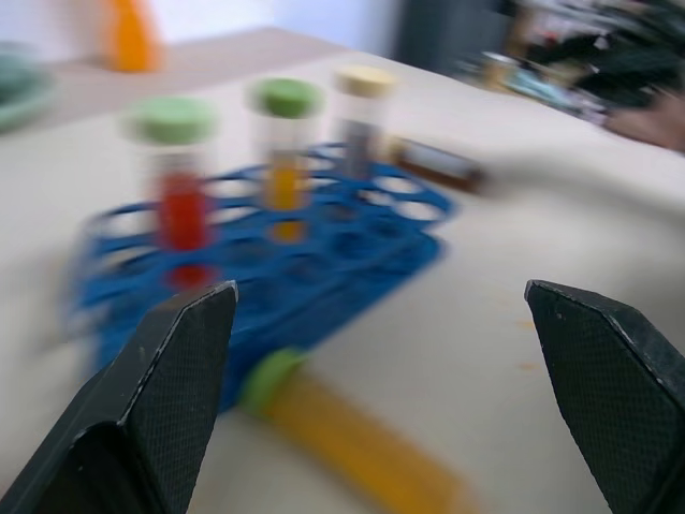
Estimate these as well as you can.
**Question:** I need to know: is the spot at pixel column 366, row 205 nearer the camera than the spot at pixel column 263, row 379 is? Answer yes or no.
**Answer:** No

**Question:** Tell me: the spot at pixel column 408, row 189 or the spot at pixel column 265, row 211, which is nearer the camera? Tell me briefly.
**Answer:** It's the spot at pixel column 265, row 211.

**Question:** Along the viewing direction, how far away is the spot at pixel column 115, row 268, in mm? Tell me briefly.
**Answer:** Depth: 221 millimeters.

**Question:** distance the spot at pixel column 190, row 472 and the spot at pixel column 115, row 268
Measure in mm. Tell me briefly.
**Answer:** Somewhere around 179 millimeters.

